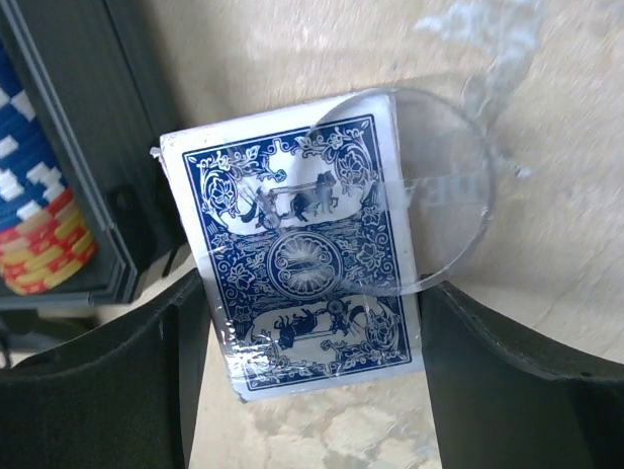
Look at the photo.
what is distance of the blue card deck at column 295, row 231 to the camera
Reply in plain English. Close to 12.6 centimeters.
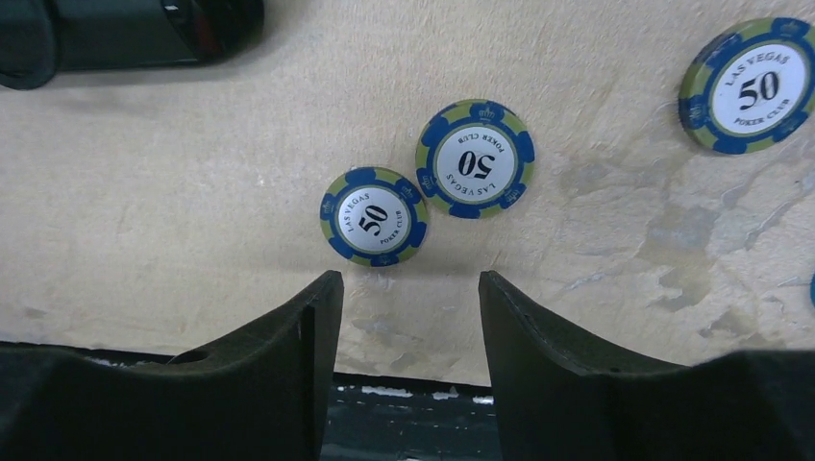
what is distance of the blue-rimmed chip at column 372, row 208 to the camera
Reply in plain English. Close to 15.4 centimeters.
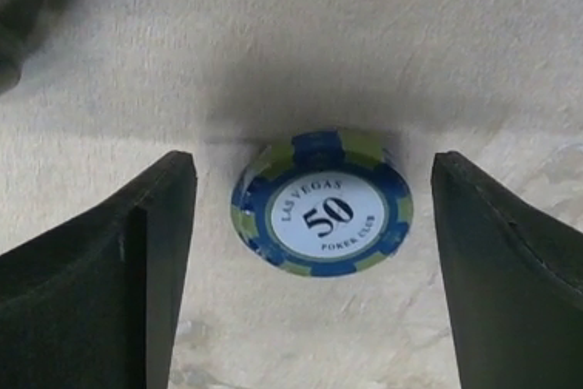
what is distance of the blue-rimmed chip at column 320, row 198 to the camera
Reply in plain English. Close to 15.6 centimeters.
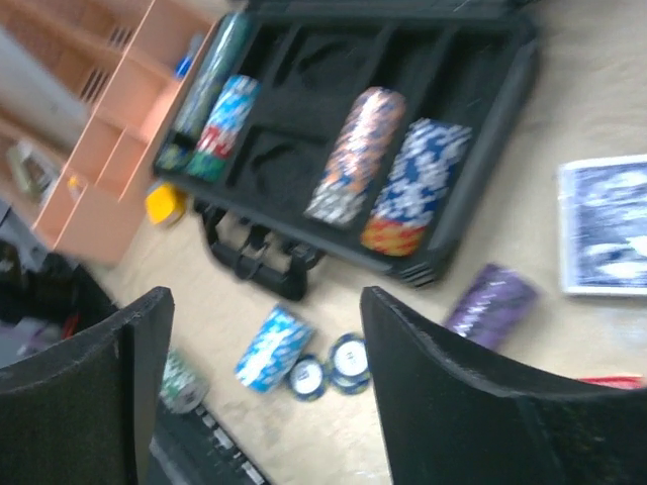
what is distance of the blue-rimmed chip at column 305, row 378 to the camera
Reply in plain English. Close to 37.3 centimeters.
